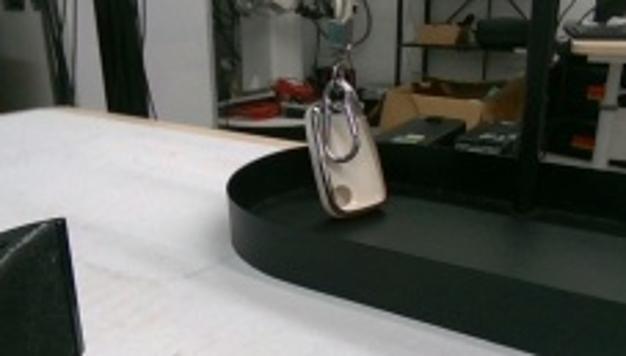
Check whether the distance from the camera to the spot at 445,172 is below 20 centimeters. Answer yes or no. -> No.
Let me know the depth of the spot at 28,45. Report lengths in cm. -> 228.2 centimeters.
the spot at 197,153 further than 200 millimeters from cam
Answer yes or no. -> Yes.
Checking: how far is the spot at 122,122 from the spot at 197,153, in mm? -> 157 millimeters.
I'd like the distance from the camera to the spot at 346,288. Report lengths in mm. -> 264 millimeters.
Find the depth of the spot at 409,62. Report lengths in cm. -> 350.7 centimeters.
